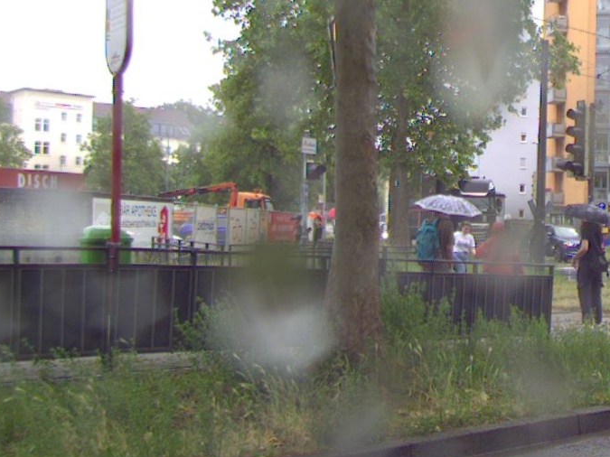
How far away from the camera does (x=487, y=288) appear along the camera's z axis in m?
10.3

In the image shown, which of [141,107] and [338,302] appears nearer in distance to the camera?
[338,302]

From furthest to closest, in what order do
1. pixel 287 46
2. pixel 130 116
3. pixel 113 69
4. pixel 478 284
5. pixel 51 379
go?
pixel 130 116 → pixel 287 46 → pixel 478 284 → pixel 113 69 → pixel 51 379

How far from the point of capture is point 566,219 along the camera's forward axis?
41.6ft

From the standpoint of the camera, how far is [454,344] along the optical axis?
7.76 metres

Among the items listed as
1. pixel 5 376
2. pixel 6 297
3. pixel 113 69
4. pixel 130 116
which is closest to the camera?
pixel 5 376

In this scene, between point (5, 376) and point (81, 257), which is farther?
point (81, 257)

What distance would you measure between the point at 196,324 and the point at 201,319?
8cm

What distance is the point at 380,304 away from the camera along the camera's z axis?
7.53 m

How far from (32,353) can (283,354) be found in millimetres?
1854

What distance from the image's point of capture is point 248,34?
90.2ft

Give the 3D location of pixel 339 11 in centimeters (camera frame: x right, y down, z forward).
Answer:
(30, -167, 718)

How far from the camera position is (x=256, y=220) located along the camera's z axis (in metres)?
38.5

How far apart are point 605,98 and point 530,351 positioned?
61234mm

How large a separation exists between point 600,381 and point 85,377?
4196 mm

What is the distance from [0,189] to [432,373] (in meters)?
14.1

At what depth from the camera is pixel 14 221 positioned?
19268 millimetres

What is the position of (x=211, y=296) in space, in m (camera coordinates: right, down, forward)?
(-0.80, 0.58, 8.21)

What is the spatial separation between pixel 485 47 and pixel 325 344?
2490 centimetres

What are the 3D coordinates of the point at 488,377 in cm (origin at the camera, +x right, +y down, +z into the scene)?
(152, 118, 722)

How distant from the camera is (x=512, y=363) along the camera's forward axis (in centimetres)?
767

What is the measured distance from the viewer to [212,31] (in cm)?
2750

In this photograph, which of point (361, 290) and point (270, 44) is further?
point (270, 44)
